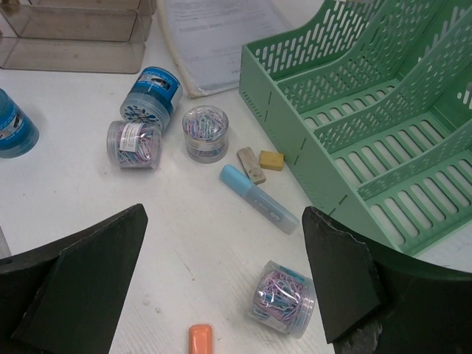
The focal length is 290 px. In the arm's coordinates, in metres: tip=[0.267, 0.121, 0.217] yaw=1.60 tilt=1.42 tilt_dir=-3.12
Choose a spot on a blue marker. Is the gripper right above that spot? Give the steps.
Blue marker: pixel (231, 177)
Going straight down, the gripper lands at: (219, 287)
Gap right in the image ≈ 0.011 m
Gap up in the image ≈ 0.132 m
Image right, in the arm's axes = (cos(yaw), sin(yaw)) = (cos(1.60), sin(1.60)) = (-0.029, 1.000)
Image up, in the arm's axes = (-sin(yaw), cos(yaw)) = (-1.000, -0.029)
Move = gap right × image right + gap up × image up = 0.011 × (-0.029, 1.000) + 0.132 × (-1.000, -0.029) = (-0.132, 0.007) m
Goal = tip + move = (0.267, 0.121) + (-0.132, 0.007) = (0.135, 0.128) m
Length of the move = √((-0.132)² + 0.007²) = 0.132 m
Lined up (within 0.02 m)? 0.132 ≥ 0.02, so no
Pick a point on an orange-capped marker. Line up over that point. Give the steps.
Orange-capped marker: pixel (200, 333)
Going straight down, the gripper lands at: (219, 287)
Gap right in the image ≈ -0.017 m
Gap up in the image ≈ -0.047 m
Image right, in the arm's axes = (cos(yaw), sin(yaw)) = (cos(1.60), sin(1.60)) = (-0.029, 1.000)
Image up, in the arm's axes = (-sin(yaw), cos(yaw)) = (-1.000, -0.029)
Move = gap right × image right + gap up × image up = -0.017 × (-0.029, 1.000) + (-0.047) × (-1.000, -0.029) = (0.047, -0.016) m
Goal = tip + move = (0.267, 0.121) + (0.047, -0.016) = (0.314, 0.105) m
Length of the move = √(0.047² + (-0.016)²) = 0.050 m
Lined up before the move (within 0.02 m)? 0.050 ≥ 0.02, so no
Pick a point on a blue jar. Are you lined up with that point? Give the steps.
Blue jar: pixel (153, 99)
Going straight down, the gripper lands at: (219, 287)
Gap right in the image ≈ -0.095 m
Gap up in the image ≈ 0.218 m
Image right, in the arm's axes = (cos(yaw), sin(yaw)) = (cos(1.60), sin(1.60)) = (-0.029, 1.000)
Image up, in the arm's axes = (-sin(yaw), cos(yaw)) = (-1.000, -0.029)
Move = gap right × image right + gap up × image up = -0.095 × (-0.029, 1.000) + 0.218 × (-1.000, -0.029) = (-0.215, -0.101) m
Goal = tip + move = (0.267, 0.121) + (-0.215, -0.101) = (0.052, 0.020) m
Length of the move = √((-0.215)² + (-0.101)²) = 0.238 m
Lined up (within 0.02 m)? 0.238 ≥ 0.02, so no
